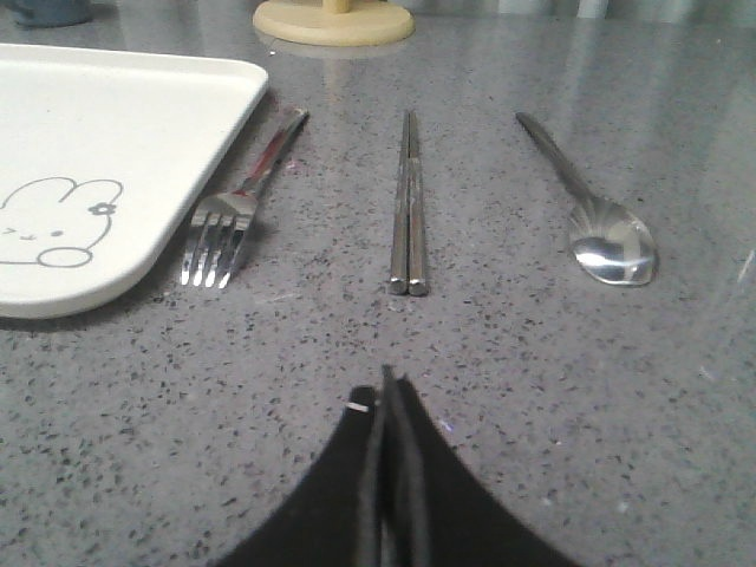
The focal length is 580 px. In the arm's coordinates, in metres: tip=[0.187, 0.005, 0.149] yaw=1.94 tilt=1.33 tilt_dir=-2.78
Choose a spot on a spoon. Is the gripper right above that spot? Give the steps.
Spoon: pixel (612, 245)
Going straight down, the gripper lands at: (388, 551)
Offset right in the image ≈ 0.101 m
Offset up in the image ≈ 0.140 m
Image right, in the arm's axes = (cos(yaw), sin(yaw)) = (cos(1.94), sin(1.94)) = (-0.361, 0.933)
Image up, in the arm's axes = (-sin(yaw), cos(yaw)) = (-0.933, -0.361)
Move = offset right * image right + offset up * image up = 0.101 * (-0.361, 0.933) + 0.140 * (-0.933, -0.361) = (-0.167, 0.044) m
Goal = tip + move = (0.187, 0.005) + (-0.167, 0.044) = (0.020, 0.049) m
Length of the move = sqrt((-0.167)^2 + 0.044^2) = 0.173 m
Lined up (within 0.02 m)? 0.173 >= 0.02, so no
